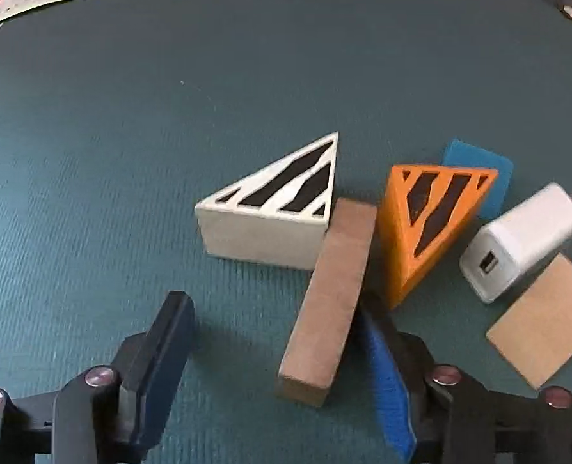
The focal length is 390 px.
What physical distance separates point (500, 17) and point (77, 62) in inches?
13.74

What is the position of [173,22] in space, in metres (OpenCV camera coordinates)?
(-0.083, -0.153, 0.255)

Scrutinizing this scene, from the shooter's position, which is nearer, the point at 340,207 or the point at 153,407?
the point at 153,407

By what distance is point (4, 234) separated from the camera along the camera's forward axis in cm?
14.9

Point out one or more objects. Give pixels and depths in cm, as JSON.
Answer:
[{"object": "table", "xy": [50, 145], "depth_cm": 18.2}]

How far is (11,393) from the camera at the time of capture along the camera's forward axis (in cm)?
11.0

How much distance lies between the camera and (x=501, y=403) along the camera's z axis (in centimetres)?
7.6

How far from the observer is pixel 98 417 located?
67 mm

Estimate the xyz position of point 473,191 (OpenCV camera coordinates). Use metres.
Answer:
(0.063, -0.013, 0.124)

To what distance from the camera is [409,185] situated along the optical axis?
0.410ft

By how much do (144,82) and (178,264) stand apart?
12.7 centimetres

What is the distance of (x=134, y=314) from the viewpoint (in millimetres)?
132

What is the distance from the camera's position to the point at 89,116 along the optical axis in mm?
194

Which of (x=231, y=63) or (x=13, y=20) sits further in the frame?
(x=13, y=20)

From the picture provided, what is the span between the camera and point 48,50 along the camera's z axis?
245 mm

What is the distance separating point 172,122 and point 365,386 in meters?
0.151

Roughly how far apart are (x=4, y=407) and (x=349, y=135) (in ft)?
0.566

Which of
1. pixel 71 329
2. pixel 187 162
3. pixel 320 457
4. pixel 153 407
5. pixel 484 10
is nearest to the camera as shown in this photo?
pixel 153 407
